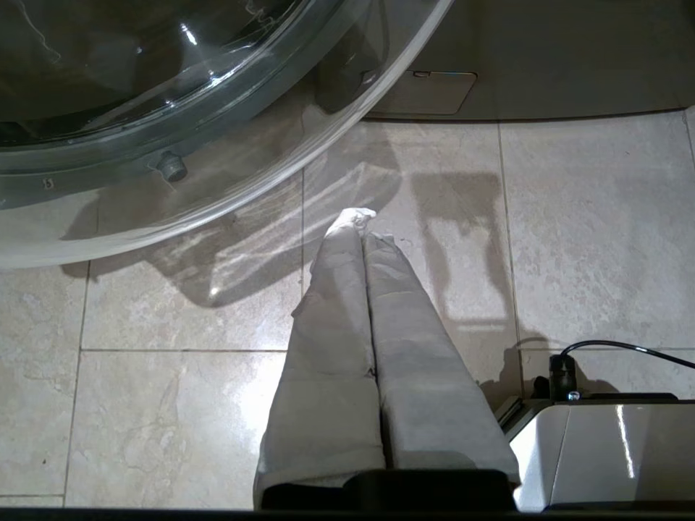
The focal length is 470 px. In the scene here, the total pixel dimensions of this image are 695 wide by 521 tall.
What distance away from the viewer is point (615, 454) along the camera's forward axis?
1.497ft

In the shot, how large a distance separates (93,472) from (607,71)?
93.2 centimetres

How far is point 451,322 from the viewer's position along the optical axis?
2.402 ft

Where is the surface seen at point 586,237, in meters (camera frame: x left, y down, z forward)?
(-0.388, -0.037, 0.782)

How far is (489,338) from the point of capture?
0.73 metres

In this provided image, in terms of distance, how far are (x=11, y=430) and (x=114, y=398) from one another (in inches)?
6.02

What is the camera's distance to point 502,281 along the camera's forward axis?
753mm

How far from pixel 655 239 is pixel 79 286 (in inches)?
36.40

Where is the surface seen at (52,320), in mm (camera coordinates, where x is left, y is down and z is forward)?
(448, 92, 675)

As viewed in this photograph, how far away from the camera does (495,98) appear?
732mm

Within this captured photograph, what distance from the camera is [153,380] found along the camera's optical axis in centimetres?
66.9

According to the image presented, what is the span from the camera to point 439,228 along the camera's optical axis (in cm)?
76.5

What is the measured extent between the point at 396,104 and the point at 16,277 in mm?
657

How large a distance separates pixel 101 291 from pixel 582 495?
66.9cm

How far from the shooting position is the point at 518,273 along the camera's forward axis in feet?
2.49

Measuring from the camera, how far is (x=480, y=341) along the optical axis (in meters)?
0.73

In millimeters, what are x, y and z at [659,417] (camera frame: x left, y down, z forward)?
(-303, 154, 469)
